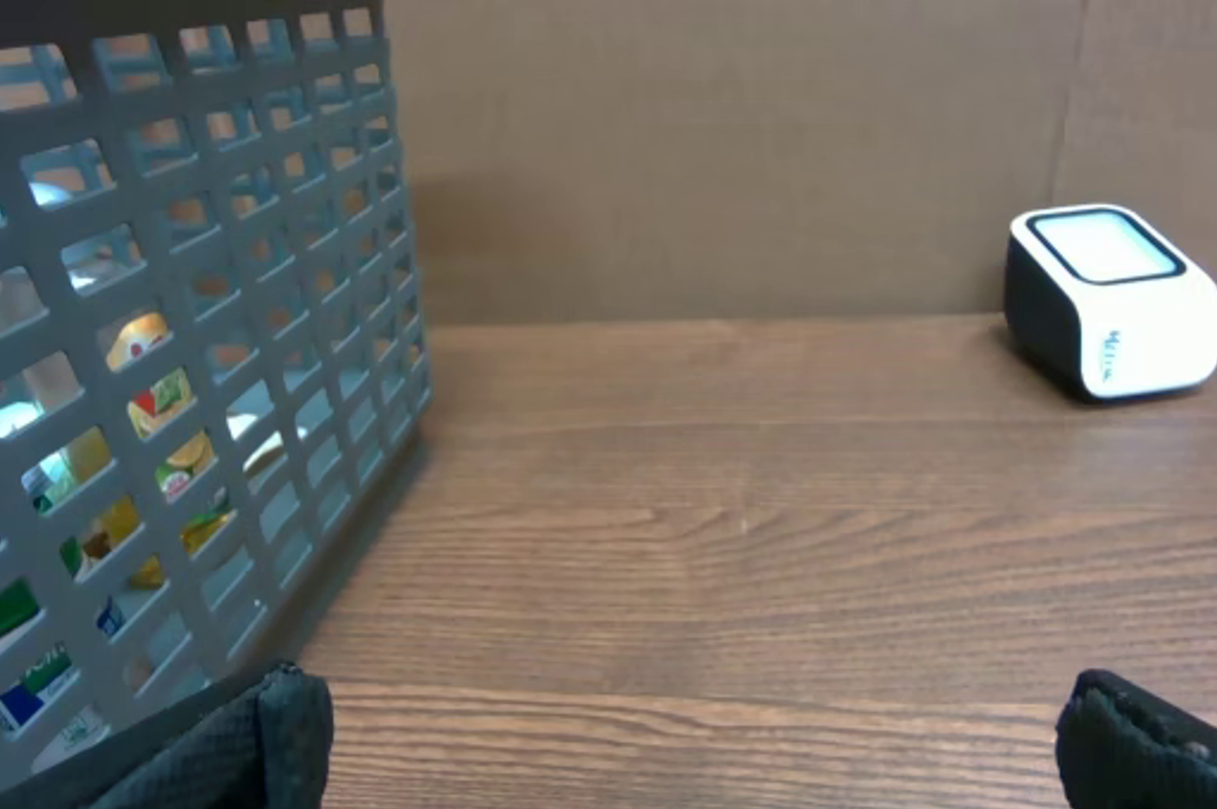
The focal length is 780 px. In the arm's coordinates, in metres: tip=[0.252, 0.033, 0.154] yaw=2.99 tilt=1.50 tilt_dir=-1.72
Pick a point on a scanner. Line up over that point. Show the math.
Scanner: pixel (1113, 303)
Where the gripper would land: below the image
Offset right in the image: about 0.239 m
Offset up in the image: about 0.350 m
Image right, in the arm's axes = (cos(yaw), sin(yaw)) = (cos(2.99), sin(2.99)) = (-0.989, 0.151)
Image up, in the arm's axes = (-sin(yaw), cos(yaw)) = (-0.151, -0.989)
Move = offset right * image right + offset up * image up = 0.239 * (-0.989, 0.151) + 0.350 * (-0.151, -0.989) = (-0.289, -0.310) m
New position = tip + move = (0.252, 0.033) + (-0.289, -0.310) = (-0.037, -0.277) m
Distance to move = sqrt((-0.289)^2 + (-0.310)^2) = 0.424 m
Already lined up (within 0.02 m)? 0.424 >= 0.02, so no
